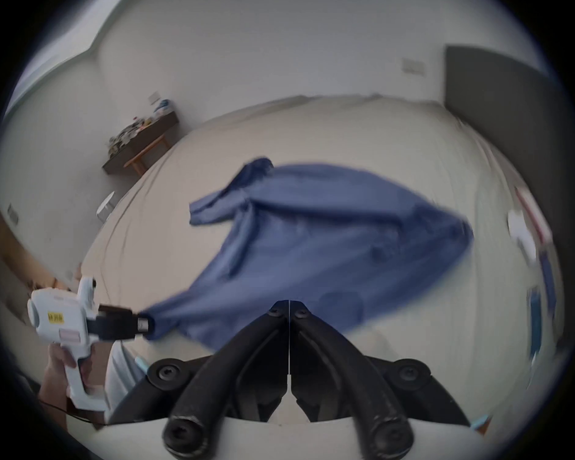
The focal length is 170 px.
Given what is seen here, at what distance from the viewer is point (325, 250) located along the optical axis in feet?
0.87

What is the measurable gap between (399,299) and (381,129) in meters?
0.60

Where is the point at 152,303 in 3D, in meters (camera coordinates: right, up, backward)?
(-0.288, -0.157, -0.277)

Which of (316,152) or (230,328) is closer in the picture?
(230,328)

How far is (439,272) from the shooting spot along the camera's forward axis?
201 mm

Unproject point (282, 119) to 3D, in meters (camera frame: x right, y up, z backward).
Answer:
(-0.027, 0.551, -0.751)

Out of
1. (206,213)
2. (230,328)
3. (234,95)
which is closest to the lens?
(230,328)

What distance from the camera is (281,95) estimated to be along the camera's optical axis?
1058 mm

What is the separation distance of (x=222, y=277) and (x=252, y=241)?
0.08 meters

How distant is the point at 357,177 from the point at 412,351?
0.34 meters

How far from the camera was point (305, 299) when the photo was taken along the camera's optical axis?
0.23m

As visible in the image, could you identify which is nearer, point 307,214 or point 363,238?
point 363,238

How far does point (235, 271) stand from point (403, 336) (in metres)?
0.28

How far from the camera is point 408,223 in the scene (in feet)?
0.82

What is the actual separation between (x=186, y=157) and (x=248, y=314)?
2.780ft

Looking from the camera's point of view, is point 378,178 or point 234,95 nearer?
point 378,178

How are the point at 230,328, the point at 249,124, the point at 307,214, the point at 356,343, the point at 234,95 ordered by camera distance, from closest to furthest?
the point at 356,343
the point at 230,328
the point at 307,214
the point at 249,124
the point at 234,95

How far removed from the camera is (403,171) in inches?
14.14

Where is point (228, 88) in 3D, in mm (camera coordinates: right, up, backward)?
(-480, 1151, -1052)

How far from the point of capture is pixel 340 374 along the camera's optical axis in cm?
4.6

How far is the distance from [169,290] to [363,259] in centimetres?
36.6

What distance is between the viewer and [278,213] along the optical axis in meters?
0.34

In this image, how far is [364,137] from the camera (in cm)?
49.1
